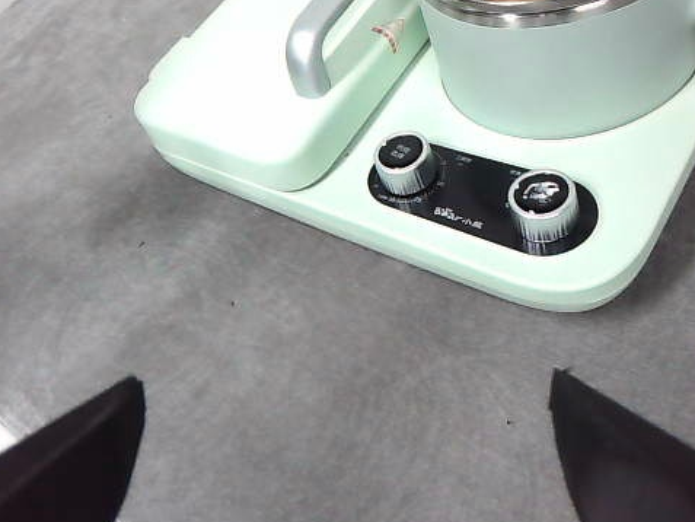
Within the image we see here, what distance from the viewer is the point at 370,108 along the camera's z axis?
422mm

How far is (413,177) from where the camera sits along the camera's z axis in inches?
14.46

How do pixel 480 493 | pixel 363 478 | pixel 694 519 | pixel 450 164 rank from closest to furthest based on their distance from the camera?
1. pixel 694 519
2. pixel 480 493
3. pixel 363 478
4. pixel 450 164

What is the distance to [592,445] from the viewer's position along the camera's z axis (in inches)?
4.08

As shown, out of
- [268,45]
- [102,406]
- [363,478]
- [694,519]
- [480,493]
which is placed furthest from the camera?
[268,45]

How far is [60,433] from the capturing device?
98mm

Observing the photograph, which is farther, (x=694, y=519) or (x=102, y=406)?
(x=102, y=406)

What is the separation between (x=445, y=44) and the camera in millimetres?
362

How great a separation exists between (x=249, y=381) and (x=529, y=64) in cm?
24.5

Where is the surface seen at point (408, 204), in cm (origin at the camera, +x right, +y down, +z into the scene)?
(3.5, -3.2, 37.4)

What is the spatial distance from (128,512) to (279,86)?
0.272m

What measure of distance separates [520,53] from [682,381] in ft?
0.598

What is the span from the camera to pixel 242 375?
41.4 cm

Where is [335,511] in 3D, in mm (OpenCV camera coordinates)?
(-6, 131, 349)

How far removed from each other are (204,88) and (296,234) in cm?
11.8

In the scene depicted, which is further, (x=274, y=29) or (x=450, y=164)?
(x=274, y=29)

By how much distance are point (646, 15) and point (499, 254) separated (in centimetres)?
13.2

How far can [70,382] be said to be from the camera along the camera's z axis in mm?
456

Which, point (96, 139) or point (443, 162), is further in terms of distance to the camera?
point (96, 139)

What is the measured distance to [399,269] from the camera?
0.421 m

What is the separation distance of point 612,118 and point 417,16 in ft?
0.488

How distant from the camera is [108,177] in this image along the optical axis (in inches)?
22.57

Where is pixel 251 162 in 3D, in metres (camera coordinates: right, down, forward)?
(-0.059, -0.061, 0.403)
